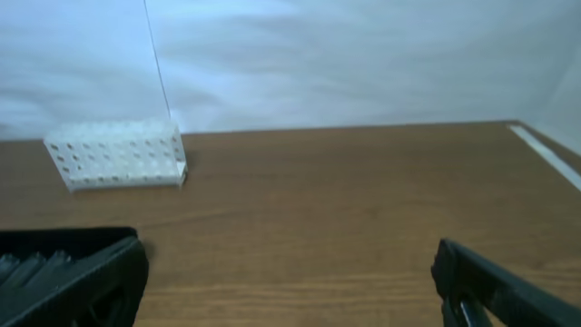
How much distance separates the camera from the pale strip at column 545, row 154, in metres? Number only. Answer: 0.557
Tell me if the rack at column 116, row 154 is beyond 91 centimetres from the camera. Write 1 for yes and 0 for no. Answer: 0
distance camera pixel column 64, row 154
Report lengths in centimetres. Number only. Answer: 43.8
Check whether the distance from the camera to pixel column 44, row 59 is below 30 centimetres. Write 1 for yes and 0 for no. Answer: 0
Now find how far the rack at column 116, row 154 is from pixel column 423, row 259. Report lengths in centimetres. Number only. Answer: 44.9
